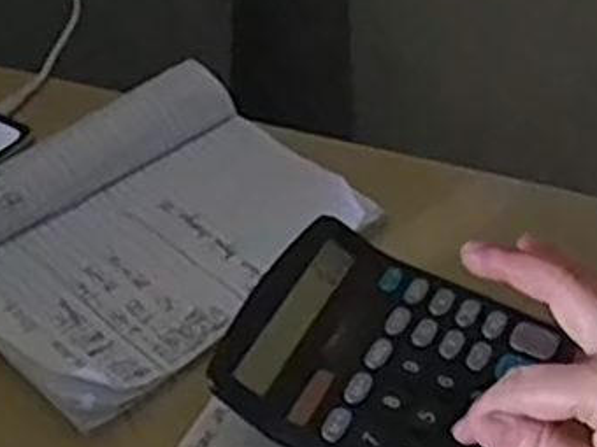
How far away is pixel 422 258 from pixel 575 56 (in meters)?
0.713

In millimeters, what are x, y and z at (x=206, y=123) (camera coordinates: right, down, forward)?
(-54, -59, 621)

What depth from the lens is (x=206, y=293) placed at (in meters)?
0.537

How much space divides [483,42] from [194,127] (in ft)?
2.167

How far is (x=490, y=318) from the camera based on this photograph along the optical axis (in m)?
0.493

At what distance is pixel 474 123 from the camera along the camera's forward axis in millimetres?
1248

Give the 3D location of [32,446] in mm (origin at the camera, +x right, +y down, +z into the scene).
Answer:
(-120, 101, 484)

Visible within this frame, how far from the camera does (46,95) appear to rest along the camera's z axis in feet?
2.190

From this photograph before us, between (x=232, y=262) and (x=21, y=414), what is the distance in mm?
129

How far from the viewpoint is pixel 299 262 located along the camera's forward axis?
500mm

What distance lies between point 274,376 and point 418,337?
0.071m

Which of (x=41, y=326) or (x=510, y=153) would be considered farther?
(x=510, y=153)

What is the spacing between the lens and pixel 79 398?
1.568 ft

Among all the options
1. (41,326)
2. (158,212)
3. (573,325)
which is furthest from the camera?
(158,212)

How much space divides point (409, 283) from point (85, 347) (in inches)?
6.32

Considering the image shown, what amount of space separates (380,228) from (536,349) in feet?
0.392

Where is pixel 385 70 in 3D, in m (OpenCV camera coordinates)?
(0.103, -0.182, 1.219)

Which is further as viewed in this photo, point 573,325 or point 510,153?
point 510,153

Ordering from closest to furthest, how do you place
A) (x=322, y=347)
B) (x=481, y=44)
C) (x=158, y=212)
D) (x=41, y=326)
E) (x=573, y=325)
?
1. (x=573, y=325)
2. (x=322, y=347)
3. (x=41, y=326)
4. (x=158, y=212)
5. (x=481, y=44)

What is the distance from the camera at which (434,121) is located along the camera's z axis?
1.250m

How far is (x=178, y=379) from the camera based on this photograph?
0.505m

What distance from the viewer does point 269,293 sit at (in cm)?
48.7

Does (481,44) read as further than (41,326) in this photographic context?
Yes
